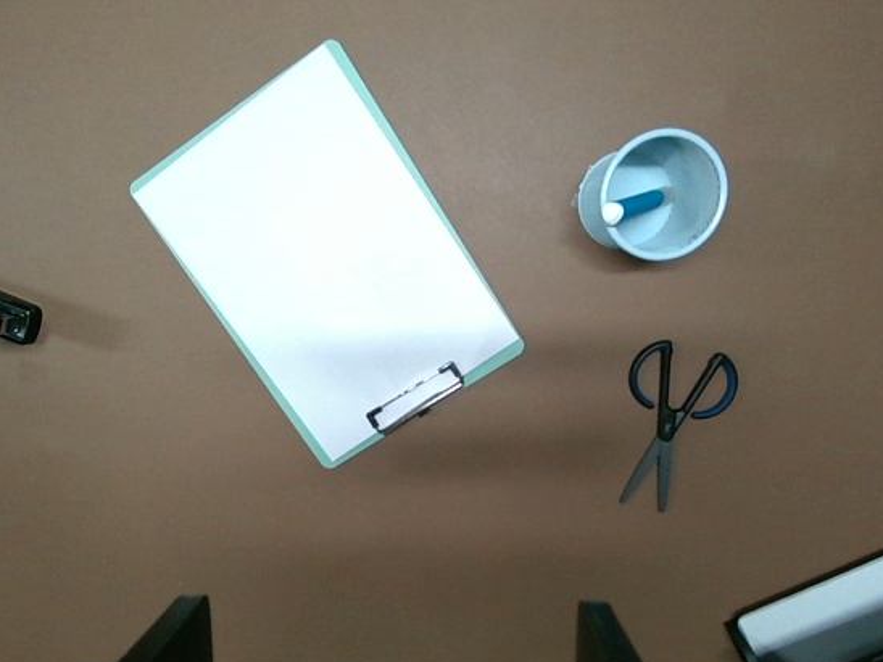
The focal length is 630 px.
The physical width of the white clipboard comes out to 0.220 metres.
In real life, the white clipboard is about 0.308 metres long.
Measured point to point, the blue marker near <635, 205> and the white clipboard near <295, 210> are 0.286 metres apart.
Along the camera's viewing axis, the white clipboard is 0.542 metres out.
